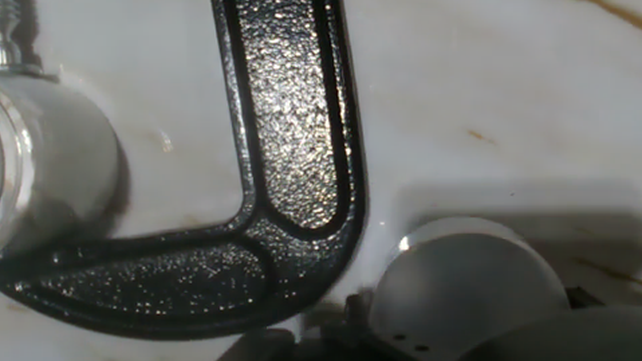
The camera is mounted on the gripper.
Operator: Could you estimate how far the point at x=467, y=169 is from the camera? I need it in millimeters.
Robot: 237
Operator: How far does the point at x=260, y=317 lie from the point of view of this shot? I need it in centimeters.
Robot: 22.8
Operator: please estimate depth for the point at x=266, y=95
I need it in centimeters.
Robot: 22.6
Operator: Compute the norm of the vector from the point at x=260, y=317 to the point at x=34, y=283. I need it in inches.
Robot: 3.3
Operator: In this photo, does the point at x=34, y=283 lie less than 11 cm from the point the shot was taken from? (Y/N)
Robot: N
